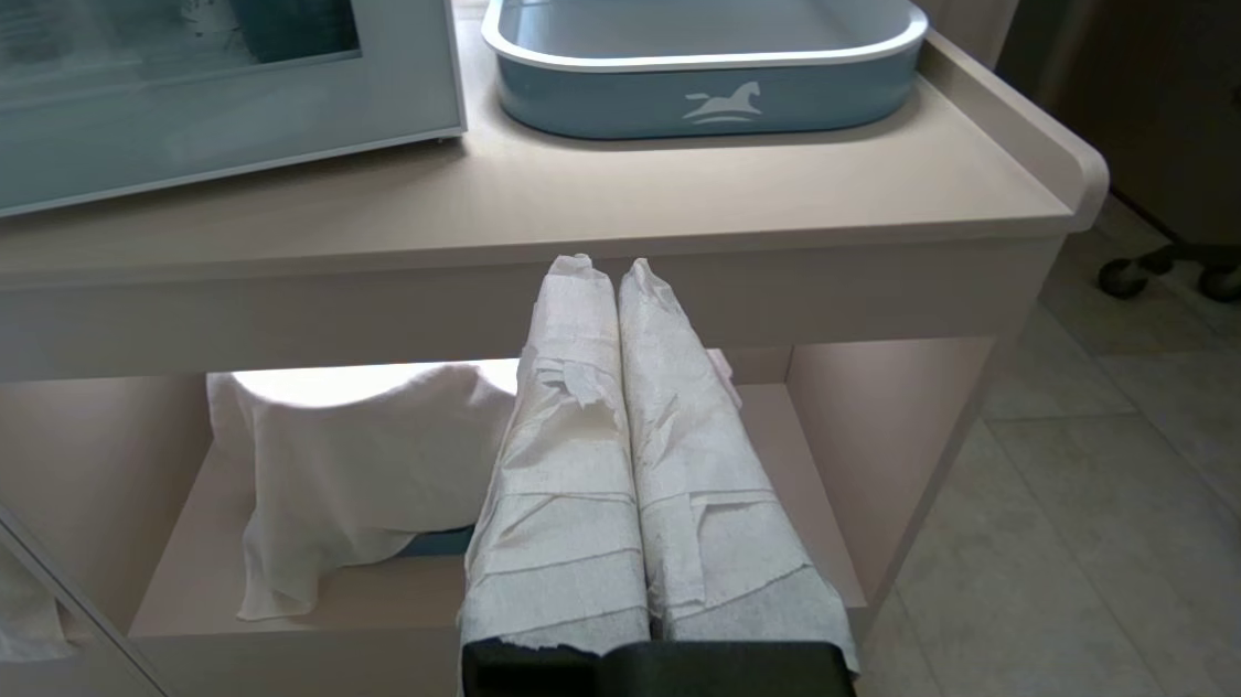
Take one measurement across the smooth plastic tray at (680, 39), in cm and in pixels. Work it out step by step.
Actual span ≈ 31.8 cm
Opposite edges: (492, 48), (926, 29)
Span in pixels = √((926 − 492)² + (48 − 29)²) = 434 px
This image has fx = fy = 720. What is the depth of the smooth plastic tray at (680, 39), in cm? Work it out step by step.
Depth = focal length × actual span / span in pixels = 720 × 31.8 / 434 = 52.8 cm
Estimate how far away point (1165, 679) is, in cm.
112.8
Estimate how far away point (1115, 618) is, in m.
1.199
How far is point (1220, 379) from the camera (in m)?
1.533
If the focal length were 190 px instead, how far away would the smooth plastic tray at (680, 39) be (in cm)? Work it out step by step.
Depth = focal length × actual span / span in pixels = 190 × 31.8 / 434 = 13.9 cm
